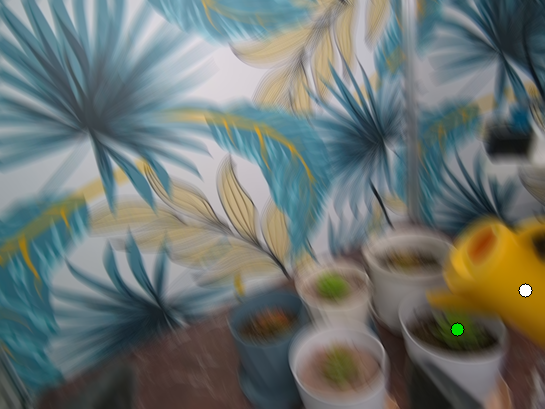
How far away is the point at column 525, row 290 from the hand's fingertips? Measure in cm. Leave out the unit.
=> 35
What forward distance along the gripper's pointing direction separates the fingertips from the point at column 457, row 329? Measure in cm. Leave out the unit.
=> 23
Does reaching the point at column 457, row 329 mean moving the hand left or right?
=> right
